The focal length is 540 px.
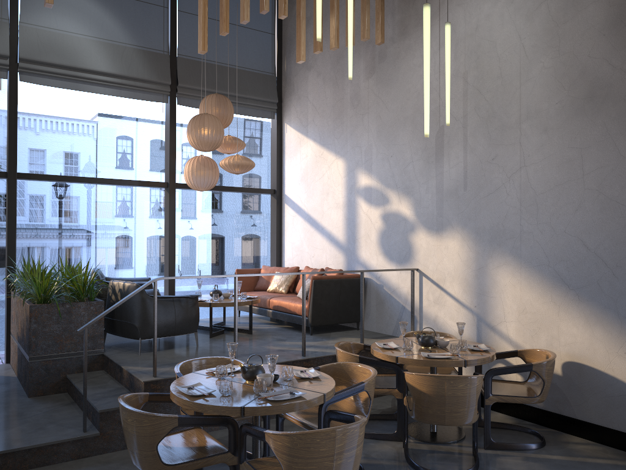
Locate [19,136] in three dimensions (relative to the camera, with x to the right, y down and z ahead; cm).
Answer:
(-1192, -399, 2204)

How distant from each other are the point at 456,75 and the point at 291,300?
11.3 ft

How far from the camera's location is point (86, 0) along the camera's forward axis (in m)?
7.35

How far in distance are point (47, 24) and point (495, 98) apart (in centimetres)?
570

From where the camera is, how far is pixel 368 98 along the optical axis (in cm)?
718

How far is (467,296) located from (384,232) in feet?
4.95

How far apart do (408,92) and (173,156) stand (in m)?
3.56

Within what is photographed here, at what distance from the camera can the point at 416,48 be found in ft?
21.2

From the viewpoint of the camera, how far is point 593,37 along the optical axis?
15.4 ft

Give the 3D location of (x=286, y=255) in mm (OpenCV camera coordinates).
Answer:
(-435, 335, 8874)

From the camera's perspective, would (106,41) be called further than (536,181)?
Yes

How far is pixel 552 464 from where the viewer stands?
164 inches

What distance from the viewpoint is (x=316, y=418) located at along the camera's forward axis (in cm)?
389

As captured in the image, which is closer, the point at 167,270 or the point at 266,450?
the point at 266,450

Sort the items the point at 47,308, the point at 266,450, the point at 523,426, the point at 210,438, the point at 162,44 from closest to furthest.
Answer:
the point at 210,438, the point at 266,450, the point at 523,426, the point at 47,308, the point at 162,44

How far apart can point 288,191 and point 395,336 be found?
3.23 metres

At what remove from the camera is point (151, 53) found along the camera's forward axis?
782 cm

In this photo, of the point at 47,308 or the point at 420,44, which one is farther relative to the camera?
the point at 420,44

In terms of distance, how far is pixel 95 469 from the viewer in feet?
13.3

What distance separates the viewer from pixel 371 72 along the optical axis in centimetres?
713

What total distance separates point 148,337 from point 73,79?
3.85m

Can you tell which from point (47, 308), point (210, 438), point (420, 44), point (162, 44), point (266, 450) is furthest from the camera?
point (162, 44)

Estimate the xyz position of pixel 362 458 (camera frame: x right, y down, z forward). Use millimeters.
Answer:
(392, 1756, 4261)
